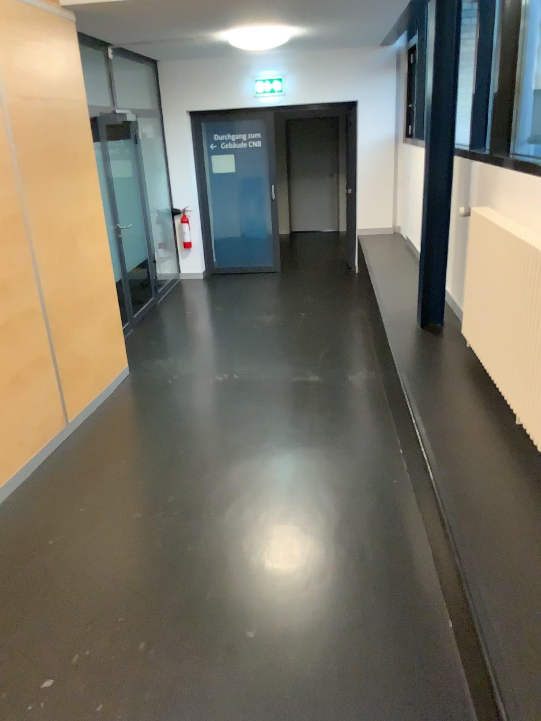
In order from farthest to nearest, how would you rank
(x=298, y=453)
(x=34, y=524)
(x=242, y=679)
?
(x=298, y=453)
(x=34, y=524)
(x=242, y=679)

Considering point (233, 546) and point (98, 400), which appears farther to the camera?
point (98, 400)

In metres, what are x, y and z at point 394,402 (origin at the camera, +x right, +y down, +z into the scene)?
(0.82, 0.33, 3.91)

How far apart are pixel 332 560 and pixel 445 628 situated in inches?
22.0

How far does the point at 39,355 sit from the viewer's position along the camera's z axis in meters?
3.36

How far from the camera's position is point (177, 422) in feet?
12.6

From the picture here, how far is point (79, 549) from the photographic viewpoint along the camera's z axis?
8.33 feet

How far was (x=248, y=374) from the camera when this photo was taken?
4664 millimetres

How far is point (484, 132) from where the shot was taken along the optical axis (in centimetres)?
355

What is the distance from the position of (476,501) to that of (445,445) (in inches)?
16.3

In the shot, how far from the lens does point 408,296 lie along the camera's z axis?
4.94m

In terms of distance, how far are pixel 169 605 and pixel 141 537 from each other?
0.48 metres

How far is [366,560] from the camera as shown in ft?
7.79

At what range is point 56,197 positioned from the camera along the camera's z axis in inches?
144

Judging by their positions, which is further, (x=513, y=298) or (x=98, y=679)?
(x=513, y=298)

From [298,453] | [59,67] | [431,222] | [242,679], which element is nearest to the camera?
[242,679]

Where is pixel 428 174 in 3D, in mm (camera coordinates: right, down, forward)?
(1117, -1251, 4195)

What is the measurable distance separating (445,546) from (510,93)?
2.60 meters

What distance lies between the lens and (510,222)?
281 cm

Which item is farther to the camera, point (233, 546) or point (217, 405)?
point (217, 405)

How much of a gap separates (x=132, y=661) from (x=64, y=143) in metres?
3.06

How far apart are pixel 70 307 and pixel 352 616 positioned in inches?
103

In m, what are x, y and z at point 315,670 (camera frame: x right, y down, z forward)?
(0.14, 0.99, 1.85)
